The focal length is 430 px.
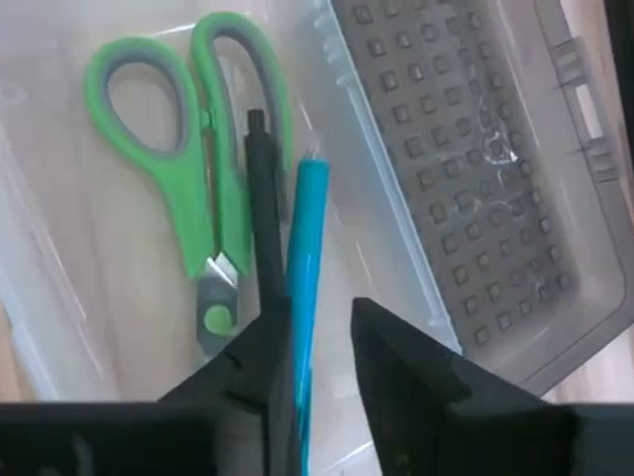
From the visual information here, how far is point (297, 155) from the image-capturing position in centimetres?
18.1

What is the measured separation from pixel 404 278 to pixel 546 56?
5.97 inches

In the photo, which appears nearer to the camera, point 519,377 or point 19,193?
point 19,193

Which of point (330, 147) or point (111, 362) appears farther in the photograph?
point (330, 147)

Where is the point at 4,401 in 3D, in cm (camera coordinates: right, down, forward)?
(-10.7, 5.6, 13.7)

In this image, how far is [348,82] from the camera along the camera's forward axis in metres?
0.16

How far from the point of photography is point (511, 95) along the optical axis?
0.24 meters

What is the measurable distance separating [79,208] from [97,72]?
0.158 ft

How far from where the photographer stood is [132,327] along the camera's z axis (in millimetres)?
153

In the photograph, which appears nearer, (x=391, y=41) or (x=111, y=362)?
(x=111, y=362)

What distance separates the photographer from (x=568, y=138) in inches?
9.40

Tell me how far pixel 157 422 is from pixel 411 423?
0.05 metres

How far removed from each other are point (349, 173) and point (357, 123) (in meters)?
0.02

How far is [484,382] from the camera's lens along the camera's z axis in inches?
2.59

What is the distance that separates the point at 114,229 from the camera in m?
0.15

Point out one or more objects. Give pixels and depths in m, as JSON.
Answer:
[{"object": "blue pen", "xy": [305, 265], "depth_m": 0.166}]

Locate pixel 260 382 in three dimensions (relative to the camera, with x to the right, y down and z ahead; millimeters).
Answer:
(-9, 22, 64)

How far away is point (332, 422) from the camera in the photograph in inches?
7.22
